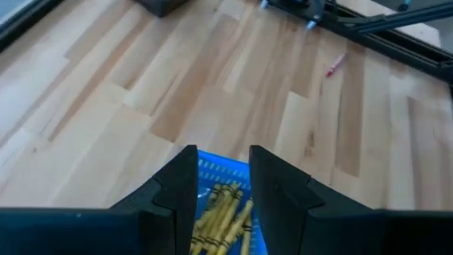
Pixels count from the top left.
> How far ahead of your fingertips is the blue basket seen at x=225, y=170, counting only the way the gripper faces?
6.5 in more.
> What vertical correction in the tool frame aligns the tool tip with the blue basket seen at x=225, y=170?
I'd say 4.4 in down.
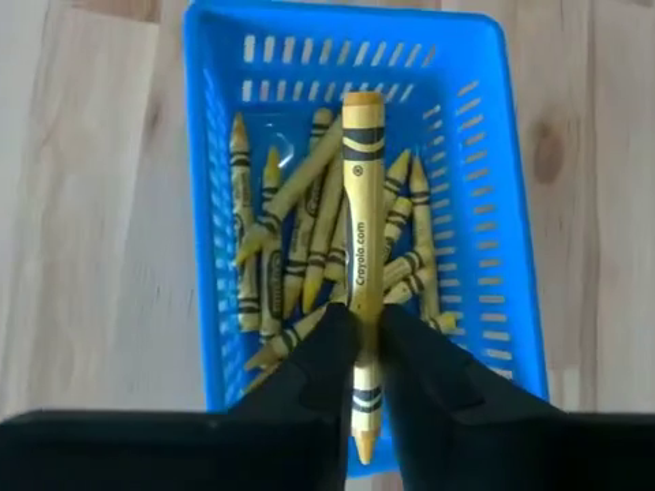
> How far ahead of your fingertips is the yellow crayon seen at x=309, y=203, counting only the way the gripper faces?
3.4 in more.
> What vertical correction in the tool frame aligns the tool tip with the yellow crayon seen at x=309, y=203?
I'd say 0.4 in up.
